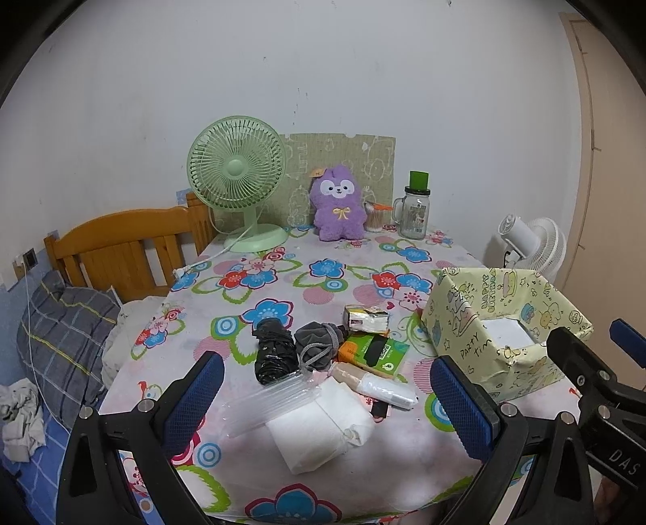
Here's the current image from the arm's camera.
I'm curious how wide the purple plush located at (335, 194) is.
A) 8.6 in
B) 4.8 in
B
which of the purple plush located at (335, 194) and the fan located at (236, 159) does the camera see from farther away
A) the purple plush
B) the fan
A
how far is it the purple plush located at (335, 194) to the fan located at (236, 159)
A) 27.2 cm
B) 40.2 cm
A
